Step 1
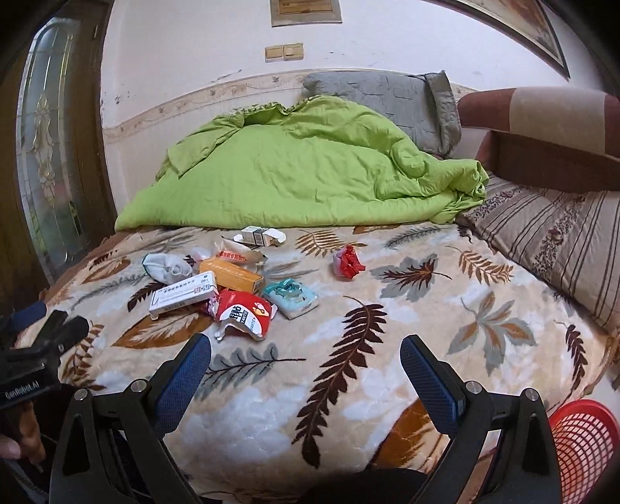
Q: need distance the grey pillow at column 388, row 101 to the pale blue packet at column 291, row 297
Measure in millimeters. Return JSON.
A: {"result_mm": 864}
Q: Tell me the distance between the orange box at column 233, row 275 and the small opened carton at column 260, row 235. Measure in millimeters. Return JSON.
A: {"result_mm": 196}
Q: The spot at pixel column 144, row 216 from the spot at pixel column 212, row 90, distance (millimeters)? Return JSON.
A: {"result_mm": 668}
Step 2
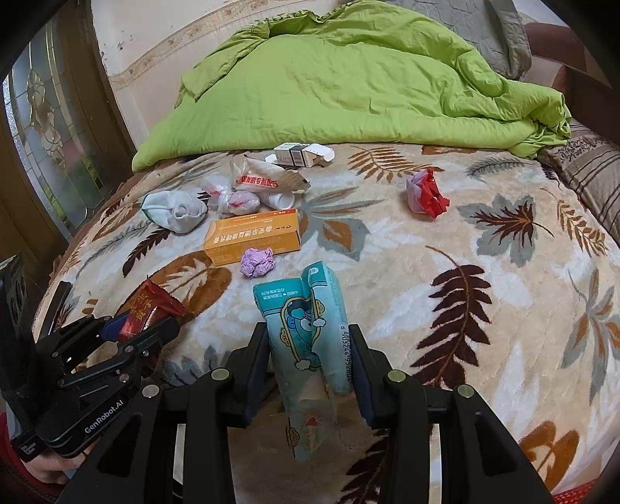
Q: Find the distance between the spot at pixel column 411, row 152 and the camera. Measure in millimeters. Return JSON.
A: {"result_mm": 372}
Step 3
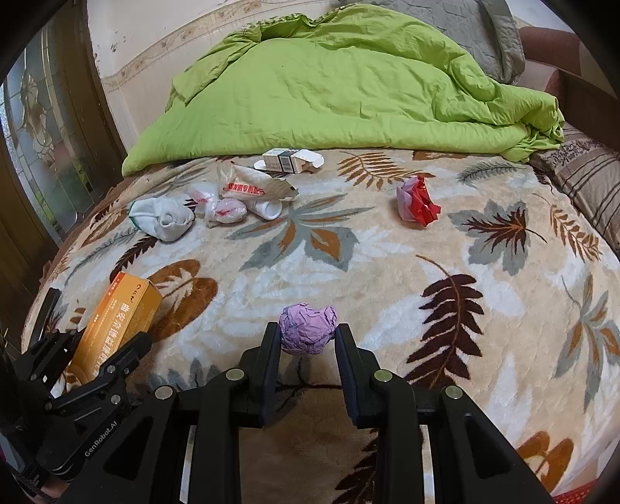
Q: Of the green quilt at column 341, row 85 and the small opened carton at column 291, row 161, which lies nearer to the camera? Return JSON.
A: {"result": "small opened carton"}
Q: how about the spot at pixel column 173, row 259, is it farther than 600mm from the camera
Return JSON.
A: {"result": false}
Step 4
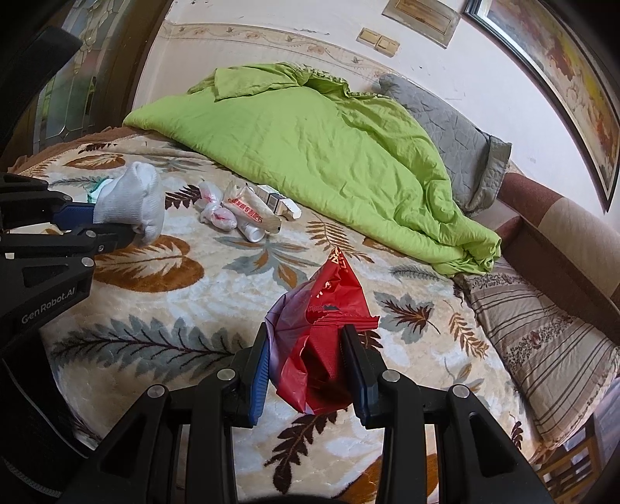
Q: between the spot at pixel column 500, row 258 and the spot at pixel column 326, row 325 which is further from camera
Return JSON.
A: {"result": "spot at pixel column 500, row 258"}
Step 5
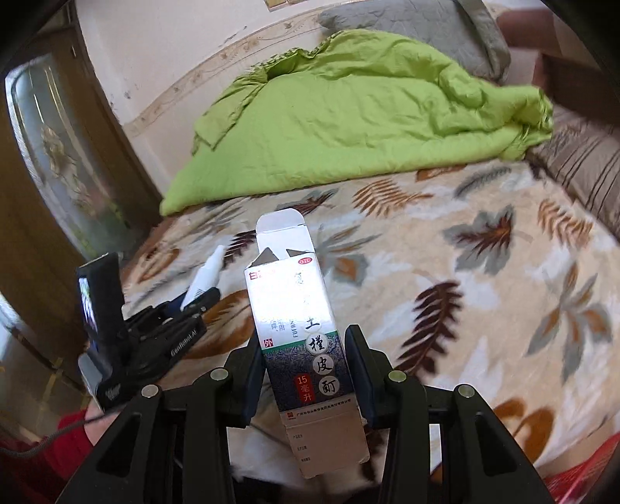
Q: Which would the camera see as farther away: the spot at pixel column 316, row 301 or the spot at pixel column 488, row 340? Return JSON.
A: {"result": "spot at pixel column 488, row 340"}
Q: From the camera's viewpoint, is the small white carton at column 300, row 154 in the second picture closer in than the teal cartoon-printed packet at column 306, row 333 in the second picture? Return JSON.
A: {"result": false}
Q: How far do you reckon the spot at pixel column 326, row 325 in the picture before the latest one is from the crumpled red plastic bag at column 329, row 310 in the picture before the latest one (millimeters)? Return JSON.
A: {"result_mm": 7}
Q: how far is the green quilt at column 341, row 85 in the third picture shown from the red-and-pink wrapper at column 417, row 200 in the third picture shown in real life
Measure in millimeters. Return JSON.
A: {"result_mm": 413}
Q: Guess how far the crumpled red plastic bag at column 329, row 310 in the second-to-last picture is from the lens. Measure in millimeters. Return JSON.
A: {"result_mm": 101}
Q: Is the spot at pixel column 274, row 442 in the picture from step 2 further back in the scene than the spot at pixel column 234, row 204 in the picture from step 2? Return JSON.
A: {"result": false}
